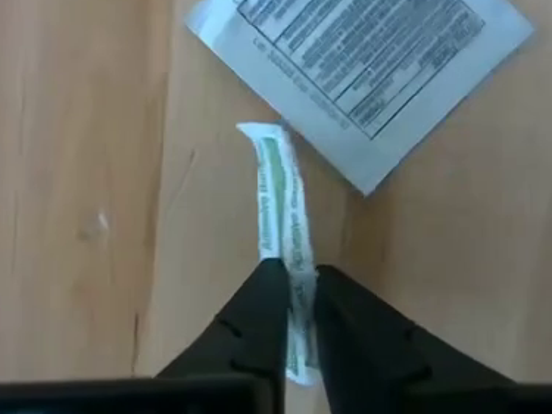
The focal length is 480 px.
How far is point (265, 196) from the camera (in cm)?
10.9
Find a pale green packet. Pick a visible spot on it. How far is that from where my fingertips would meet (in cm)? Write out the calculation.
Where the fingertips would meet: at (306, 283), depth ~ 11.0 cm
Pale green packet: at (281, 198), depth ~ 10.8 cm
Forward = object depth - fingertip depth = 10.8 - 11.0 = -0.2 cm
Right of the fingertips ~ -0.6 cm
Down from the fingertips ~ -1.9 cm
Distance = sqrt(forward**2 + right**2 + down**2) = sqrt((-0.2)**2 + (-0.6)**2 + (-1.9)**2) = 2.0 cm
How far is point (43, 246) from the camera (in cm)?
11.5
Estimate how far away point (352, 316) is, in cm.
7.9
